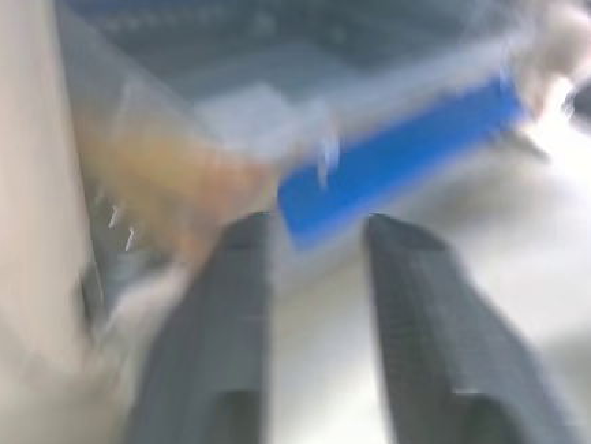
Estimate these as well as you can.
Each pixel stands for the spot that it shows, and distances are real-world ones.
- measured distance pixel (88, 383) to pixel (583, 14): 32cm.
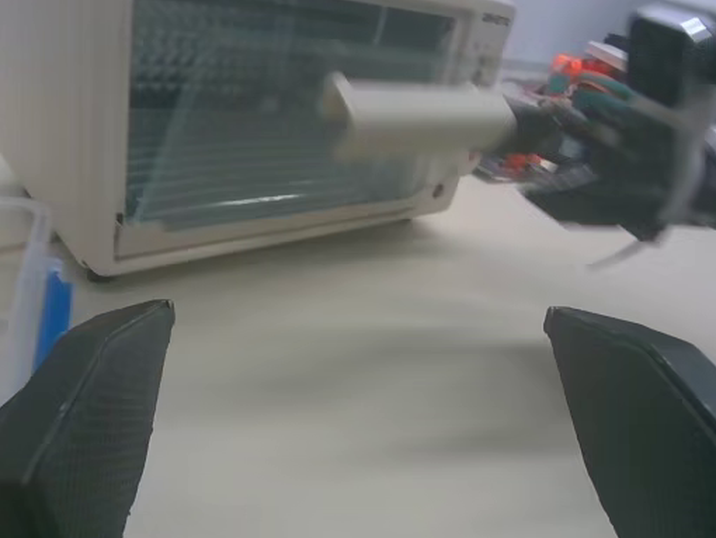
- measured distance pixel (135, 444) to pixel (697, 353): 8cm.
